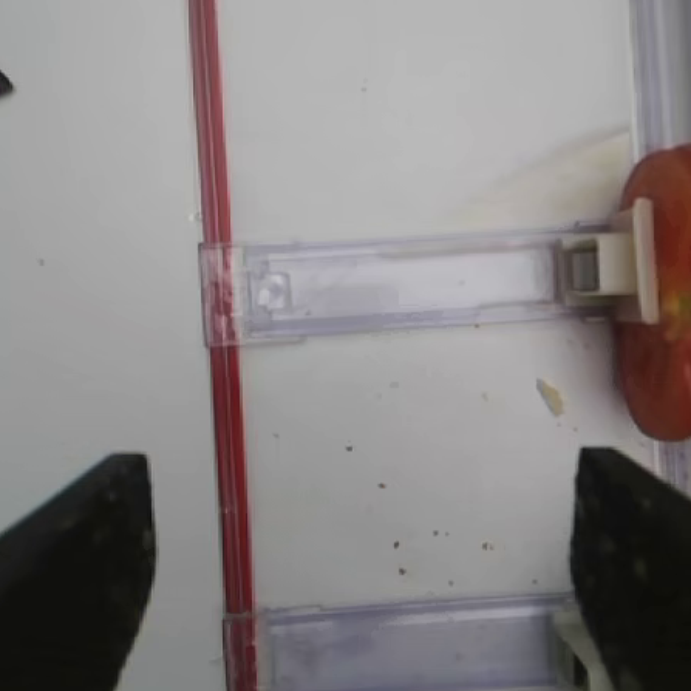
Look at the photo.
| measured fingertip distance to the red strip | 8.3 inches |
